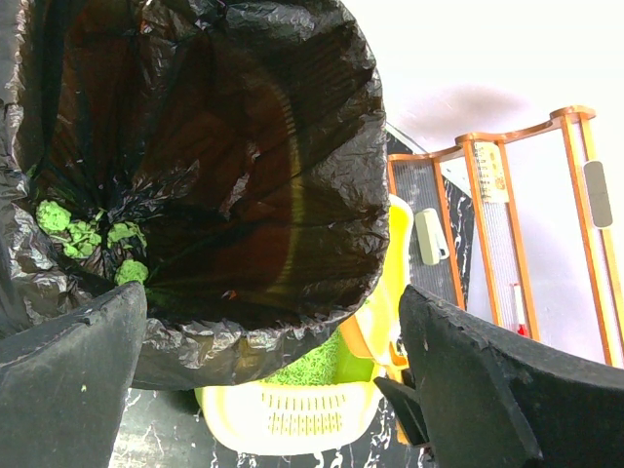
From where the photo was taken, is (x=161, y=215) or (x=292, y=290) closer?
(x=292, y=290)

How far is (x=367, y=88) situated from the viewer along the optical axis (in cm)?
33.5

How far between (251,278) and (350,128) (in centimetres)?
15.5

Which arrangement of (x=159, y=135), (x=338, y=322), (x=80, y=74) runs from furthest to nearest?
(x=159, y=135), (x=80, y=74), (x=338, y=322)

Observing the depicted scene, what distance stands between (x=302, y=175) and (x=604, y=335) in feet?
1.909

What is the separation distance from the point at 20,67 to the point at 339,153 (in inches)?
8.83

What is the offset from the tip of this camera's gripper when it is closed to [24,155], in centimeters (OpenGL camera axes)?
(-10.7, 5.2, -1.9)

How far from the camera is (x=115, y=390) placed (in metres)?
0.116

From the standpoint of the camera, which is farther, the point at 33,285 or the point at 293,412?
the point at 293,412

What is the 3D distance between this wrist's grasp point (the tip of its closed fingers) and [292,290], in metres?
0.189

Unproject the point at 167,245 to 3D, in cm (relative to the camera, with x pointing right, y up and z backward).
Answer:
(-16.3, -1.3, -46.2)

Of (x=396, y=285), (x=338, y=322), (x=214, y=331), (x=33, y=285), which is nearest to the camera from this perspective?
(x=33, y=285)

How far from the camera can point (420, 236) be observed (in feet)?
2.761

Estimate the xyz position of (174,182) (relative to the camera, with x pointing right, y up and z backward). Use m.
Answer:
(-0.158, 0.058, -0.470)

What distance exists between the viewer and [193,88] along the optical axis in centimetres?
38.3

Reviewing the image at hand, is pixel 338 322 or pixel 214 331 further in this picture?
pixel 338 322

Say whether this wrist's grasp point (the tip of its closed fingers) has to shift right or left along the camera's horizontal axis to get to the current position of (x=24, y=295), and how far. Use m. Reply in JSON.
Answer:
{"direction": "left", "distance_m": 0.100}

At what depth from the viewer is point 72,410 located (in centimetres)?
9.1

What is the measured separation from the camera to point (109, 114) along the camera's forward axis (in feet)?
1.173

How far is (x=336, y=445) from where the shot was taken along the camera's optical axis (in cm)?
53.9

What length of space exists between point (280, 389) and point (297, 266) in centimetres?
21.7

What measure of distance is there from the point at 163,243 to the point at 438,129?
0.619 meters

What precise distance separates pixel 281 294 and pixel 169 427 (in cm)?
27.1

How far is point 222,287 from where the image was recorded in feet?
1.267

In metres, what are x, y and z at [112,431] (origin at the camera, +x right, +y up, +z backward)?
(-0.057, -0.056, -0.115)

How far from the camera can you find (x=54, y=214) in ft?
1.326

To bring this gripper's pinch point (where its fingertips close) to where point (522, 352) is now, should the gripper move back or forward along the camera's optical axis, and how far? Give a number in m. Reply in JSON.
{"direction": "back", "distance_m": 0.061}
